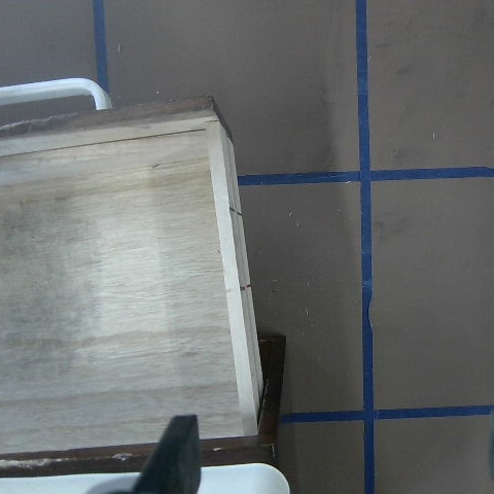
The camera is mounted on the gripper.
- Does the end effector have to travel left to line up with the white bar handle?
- yes
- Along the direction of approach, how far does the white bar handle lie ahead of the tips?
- 17 cm
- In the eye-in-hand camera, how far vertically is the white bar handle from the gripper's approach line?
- up by 14 cm
